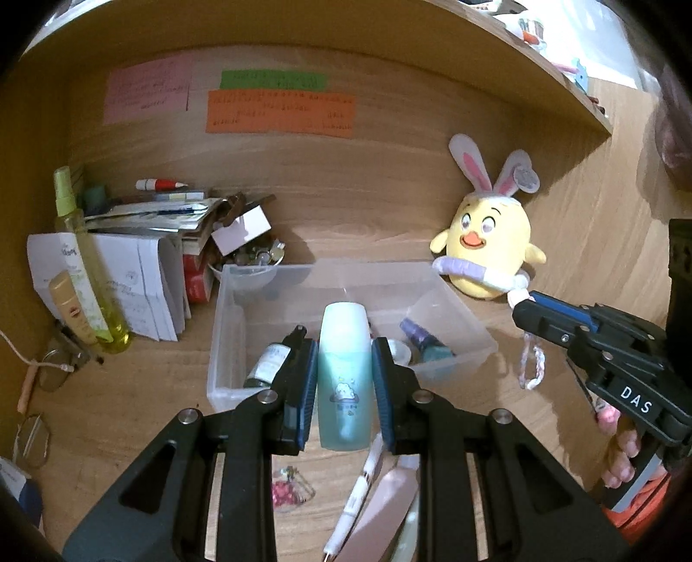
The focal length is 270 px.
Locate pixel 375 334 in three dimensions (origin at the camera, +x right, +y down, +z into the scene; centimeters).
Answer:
(3.7, 6.8, 32.7)

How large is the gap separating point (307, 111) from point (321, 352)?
328 millimetres

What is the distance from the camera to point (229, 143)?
304 mm

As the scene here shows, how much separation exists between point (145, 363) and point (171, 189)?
229 millimetres

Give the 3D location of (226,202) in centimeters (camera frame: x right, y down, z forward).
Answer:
(-16.3, -10.6, 32.7)

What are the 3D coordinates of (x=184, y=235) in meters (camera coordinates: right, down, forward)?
(-0.181, -0.050, 0.256)

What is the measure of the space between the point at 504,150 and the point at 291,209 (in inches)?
16.31

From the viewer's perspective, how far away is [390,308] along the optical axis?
0.372 meters

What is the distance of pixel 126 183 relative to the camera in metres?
0.274

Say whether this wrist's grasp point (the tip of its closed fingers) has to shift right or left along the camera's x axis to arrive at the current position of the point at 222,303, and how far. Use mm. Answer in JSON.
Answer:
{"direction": "left", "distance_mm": 112}

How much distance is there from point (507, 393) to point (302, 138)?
43.2 centimetres

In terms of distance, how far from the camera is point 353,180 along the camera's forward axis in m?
0.387

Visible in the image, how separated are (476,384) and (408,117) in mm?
387

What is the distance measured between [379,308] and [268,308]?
0.151 meters

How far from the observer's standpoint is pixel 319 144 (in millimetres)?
342

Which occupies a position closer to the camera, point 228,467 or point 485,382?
point 228,467

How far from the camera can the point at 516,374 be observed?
28.9 centimetres

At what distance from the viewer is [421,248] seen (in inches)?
19.53

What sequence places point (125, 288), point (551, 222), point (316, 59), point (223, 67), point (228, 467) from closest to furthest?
point (228, 467) < point (125, 288) < point (223, 67) < point (316, 59) < point (551, 222)

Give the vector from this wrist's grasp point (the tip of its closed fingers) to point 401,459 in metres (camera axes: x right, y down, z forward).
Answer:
(0.047, 0.116, 0.052)

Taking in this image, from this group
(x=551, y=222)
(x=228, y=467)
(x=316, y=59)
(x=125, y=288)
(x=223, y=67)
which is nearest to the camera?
(x=228, y=467)

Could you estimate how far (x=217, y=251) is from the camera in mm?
315

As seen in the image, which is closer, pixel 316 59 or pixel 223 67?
pixel 223 67

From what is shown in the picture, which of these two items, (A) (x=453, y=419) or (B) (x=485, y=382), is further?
(B) (x=485, y=382)

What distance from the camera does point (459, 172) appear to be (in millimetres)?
420

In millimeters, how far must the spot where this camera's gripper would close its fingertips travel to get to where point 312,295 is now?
198

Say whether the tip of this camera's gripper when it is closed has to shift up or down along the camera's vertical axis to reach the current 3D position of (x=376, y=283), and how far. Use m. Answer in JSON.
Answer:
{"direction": "up", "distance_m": 0.030}
